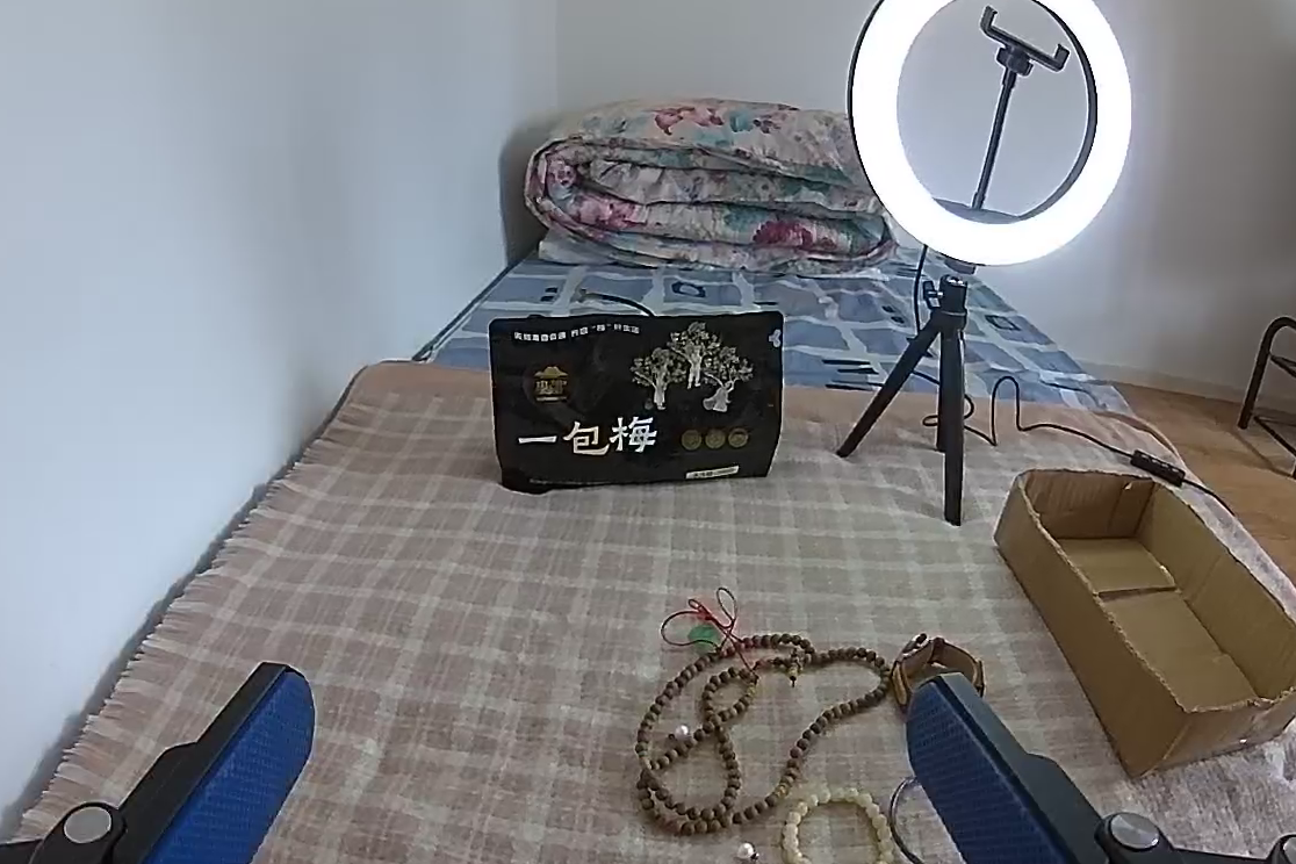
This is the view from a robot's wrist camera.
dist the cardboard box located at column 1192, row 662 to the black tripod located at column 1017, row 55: 456 mm.
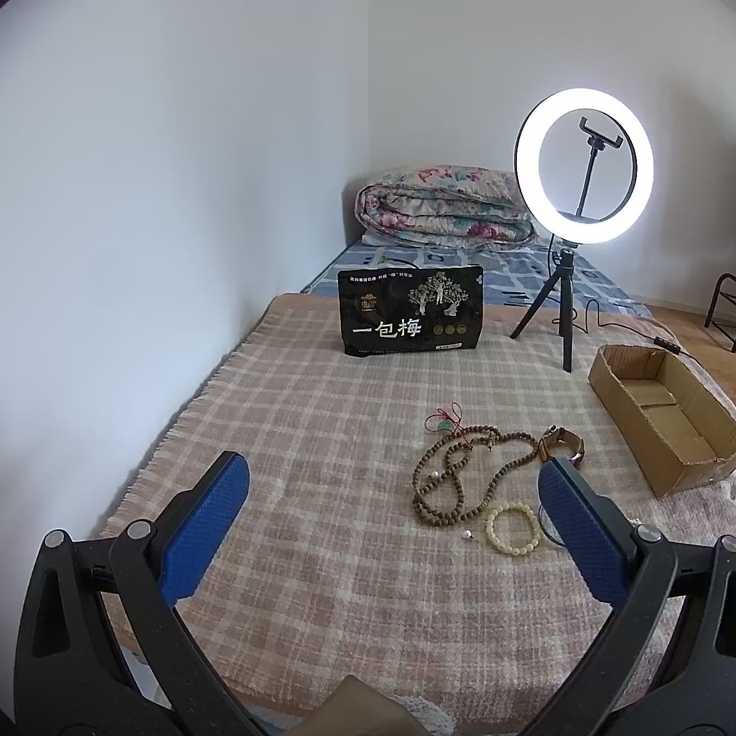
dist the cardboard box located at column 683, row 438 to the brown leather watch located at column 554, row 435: 228 mm.
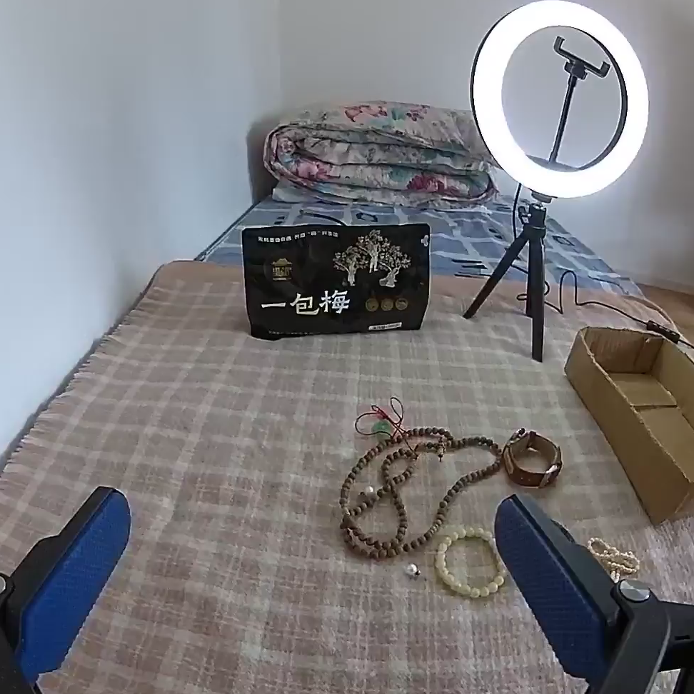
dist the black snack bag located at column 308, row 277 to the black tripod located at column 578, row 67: 430 mm.
